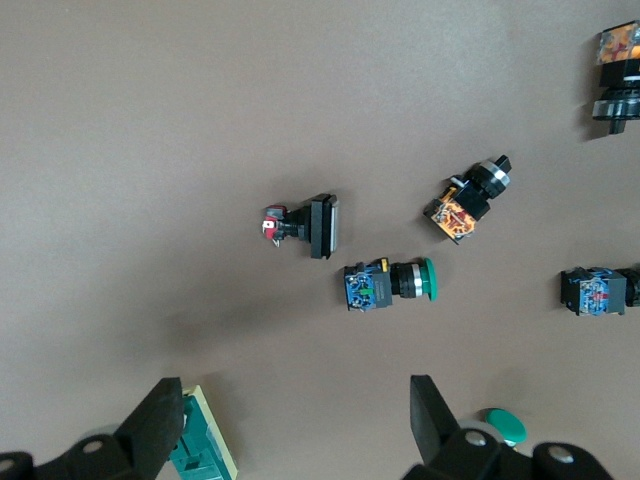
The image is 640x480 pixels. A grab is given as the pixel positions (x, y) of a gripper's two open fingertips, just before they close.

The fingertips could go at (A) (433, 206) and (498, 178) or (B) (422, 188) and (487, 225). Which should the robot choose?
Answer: B

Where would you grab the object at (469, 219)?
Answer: [[437, 174], [492, 210]]

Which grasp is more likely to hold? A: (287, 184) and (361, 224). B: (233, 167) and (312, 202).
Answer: A

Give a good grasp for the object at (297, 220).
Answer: [[306, 263], [313, 178]]

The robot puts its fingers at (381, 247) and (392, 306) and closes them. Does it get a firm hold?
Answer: Yes

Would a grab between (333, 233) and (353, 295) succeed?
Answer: No

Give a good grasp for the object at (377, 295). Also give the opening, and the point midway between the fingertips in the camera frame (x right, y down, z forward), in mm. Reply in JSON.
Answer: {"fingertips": [[337, 287], [432, 255]], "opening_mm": 90, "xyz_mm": [55, 27, 347]}

